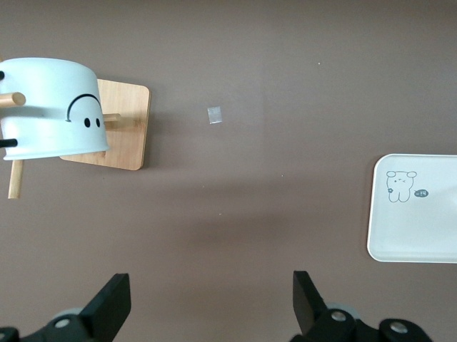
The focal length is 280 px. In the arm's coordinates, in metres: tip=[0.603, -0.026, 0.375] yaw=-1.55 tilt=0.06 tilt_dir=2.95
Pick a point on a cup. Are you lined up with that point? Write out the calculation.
Cup: pixel (50, 107)
Going straight down, the gripper lands at: (228, 176)
Error right in the picture ≈ -0.151 m
Error up in the picture ≈ 0.112 m
Picture right, in the arm's axes = (cos(yaw), sin(yaw)) = (cos(-1.55), sin(-1.55)) = (0.021, -1.000)
Picture up, in the arm's axes = (-sin(yaw), cos(yaw)) = (1.000, 0.021)
Move = error right · picture right + error up · picture up = -0.151 · (0.021, -1.000) + 0.112 · (1.000, 0.021) = (0.109, 0.153) m
New position = tip + move = (0.603, -0.026) + (0.109, 0.153) = (0.712, 0.127) m
Length of the move = √(0.109² + 0.153²) = 0.188 m
Lined up (within 0.02 m)? 0.188 ≥ 0.02, so no
